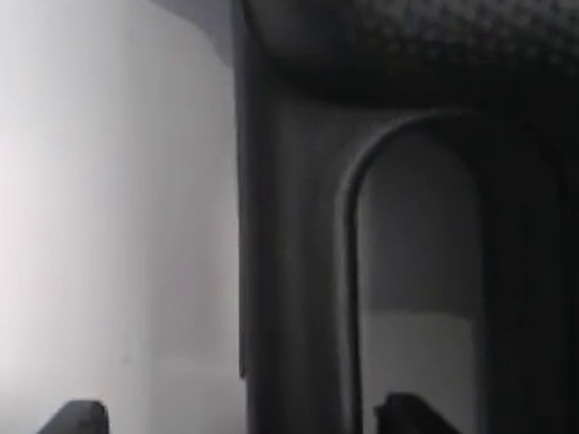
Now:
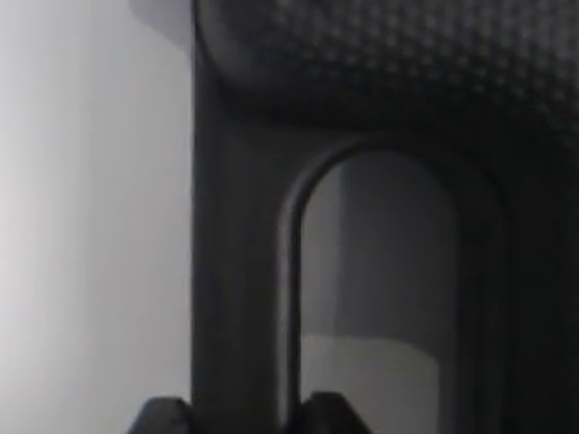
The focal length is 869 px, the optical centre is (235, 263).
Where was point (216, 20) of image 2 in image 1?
moved
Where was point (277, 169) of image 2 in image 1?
moved
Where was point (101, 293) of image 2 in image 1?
out of view
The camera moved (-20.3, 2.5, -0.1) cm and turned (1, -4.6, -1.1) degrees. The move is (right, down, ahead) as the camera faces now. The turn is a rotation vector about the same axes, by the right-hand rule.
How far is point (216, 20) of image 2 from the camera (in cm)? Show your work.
Same point in image 1: it moved, so can't triangulate
Depth: about 9.8 cm
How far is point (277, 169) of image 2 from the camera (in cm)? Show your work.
Same point in image 1: it moved, so can't triangulate
Depth: about 10.6 cm
